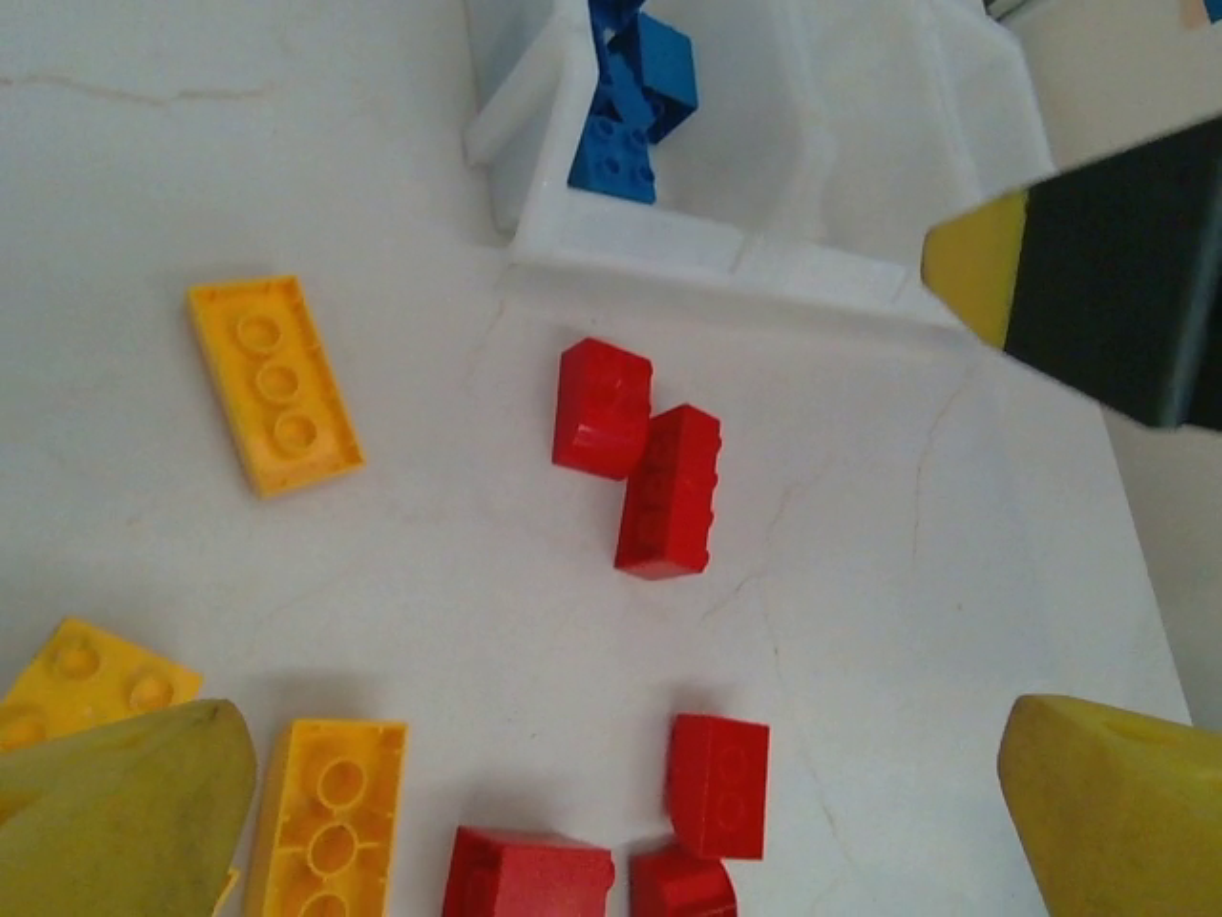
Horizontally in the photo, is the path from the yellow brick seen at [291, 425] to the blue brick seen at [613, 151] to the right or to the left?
right
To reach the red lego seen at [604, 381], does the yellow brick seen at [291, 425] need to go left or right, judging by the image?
right
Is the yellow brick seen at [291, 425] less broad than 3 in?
yes
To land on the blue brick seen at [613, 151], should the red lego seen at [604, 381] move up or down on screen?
up
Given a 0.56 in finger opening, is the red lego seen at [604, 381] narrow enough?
no
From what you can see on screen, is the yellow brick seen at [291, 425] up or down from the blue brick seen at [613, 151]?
down
